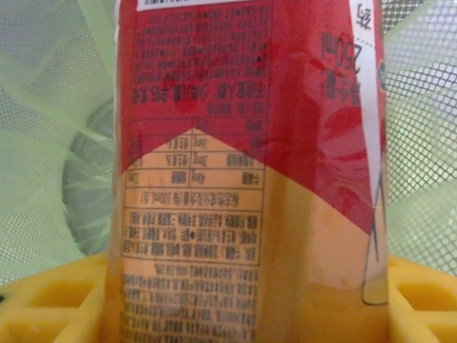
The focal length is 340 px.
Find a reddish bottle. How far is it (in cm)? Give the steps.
Location: (248, 144)
Edge pixels: (116, 135), (384, 135)
Size in pixels = 384 - 116 = 268 px
Real size ≈ 5.0 cm
Distance = focal length · real size / size in pixels = 340 · 5.0 / 268 = 6.3 cm
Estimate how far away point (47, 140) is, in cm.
27.6
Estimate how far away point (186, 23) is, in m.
0.06
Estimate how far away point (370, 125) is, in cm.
6.1
